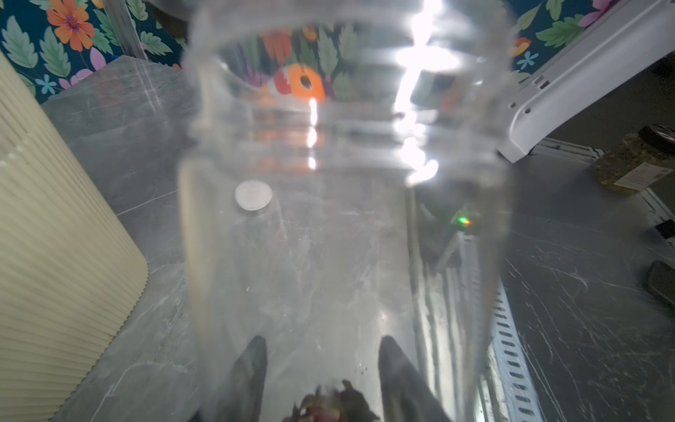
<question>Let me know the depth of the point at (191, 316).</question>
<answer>Approximately 0.279 m.</answer>
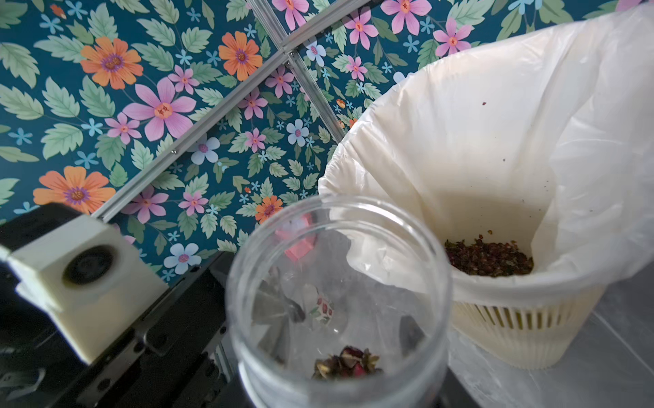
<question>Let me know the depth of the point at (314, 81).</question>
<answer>Approximately 0.763 m.</answer>
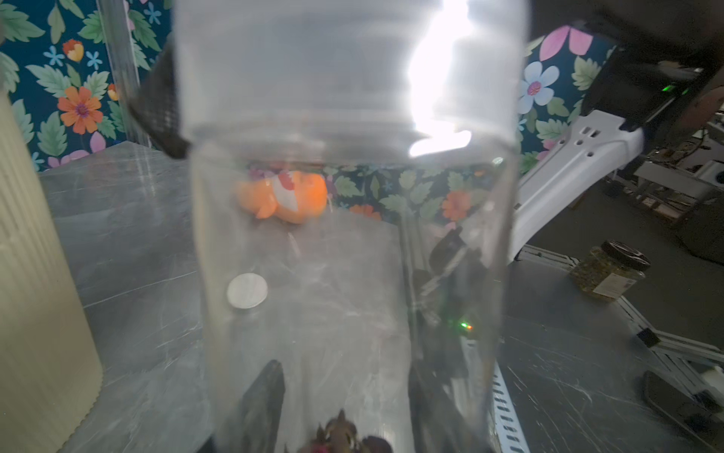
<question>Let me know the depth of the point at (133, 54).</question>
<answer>Approximately 0.556 m.</answer>
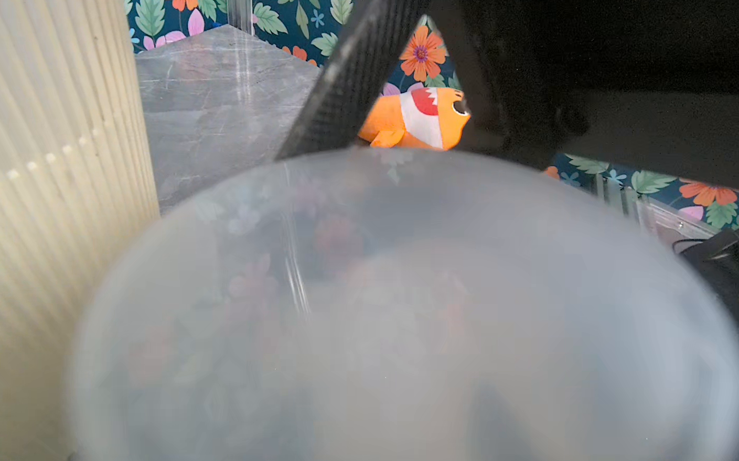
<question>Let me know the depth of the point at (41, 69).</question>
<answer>Approximately 0.122 m.</answer>
